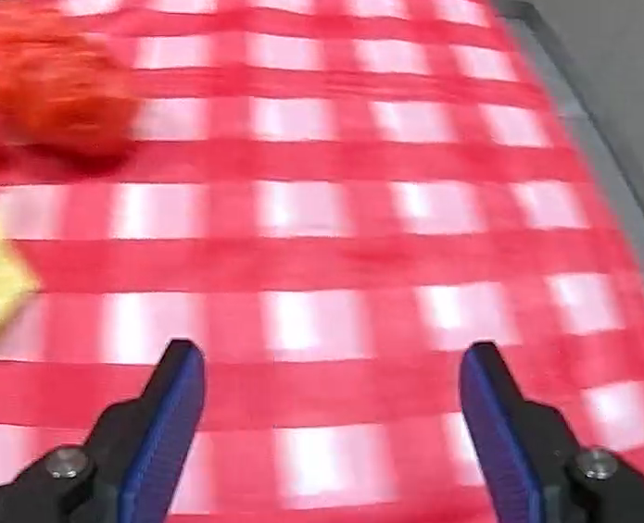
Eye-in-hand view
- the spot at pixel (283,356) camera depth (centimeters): 21.2
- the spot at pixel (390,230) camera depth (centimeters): 24.9
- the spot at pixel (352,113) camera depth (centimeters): 28.6
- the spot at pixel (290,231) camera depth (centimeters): 24.2
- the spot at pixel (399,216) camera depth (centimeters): 25.4
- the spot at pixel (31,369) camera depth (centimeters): 19.3
